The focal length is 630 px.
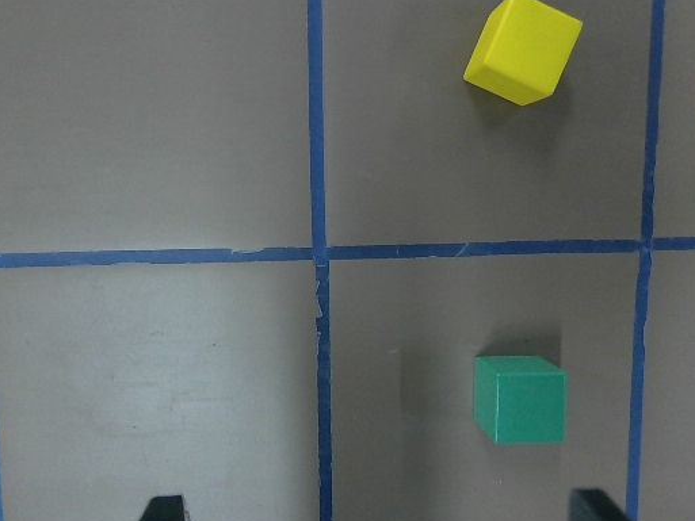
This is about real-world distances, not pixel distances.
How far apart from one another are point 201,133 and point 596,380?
1.129 feet

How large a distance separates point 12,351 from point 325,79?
0.291 meters

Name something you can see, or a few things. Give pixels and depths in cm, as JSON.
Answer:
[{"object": "green cube", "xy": [519, 399], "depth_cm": 42.4}, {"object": "yellow cube", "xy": [524, 45], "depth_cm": 40.2}]

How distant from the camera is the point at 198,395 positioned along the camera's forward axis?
0.450 meters

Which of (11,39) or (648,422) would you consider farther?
(648,422)

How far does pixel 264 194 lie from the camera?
0.441 metres

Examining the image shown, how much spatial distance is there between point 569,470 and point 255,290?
27.9 cm

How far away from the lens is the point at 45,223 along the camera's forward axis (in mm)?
427

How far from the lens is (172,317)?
1.451 feet

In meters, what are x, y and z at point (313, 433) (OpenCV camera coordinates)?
(-0.025, 0.129, 0.462)

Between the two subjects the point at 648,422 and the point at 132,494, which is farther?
the point at 648,422

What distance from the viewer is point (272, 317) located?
0.450 m

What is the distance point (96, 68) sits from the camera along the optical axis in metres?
0.421

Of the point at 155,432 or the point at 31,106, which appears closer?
the point at 31,106

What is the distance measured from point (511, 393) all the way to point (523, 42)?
226 millimetres

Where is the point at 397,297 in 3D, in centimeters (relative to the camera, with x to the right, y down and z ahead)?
(3.6, 2.7, 45.9)

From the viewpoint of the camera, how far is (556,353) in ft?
1.561

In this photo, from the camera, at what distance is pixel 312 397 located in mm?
459
